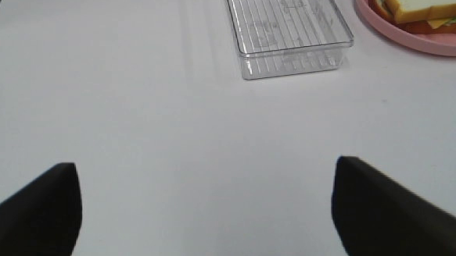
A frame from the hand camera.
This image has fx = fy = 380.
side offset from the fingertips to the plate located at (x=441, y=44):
right 28.6 cm
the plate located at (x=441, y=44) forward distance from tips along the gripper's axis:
34.3 cm
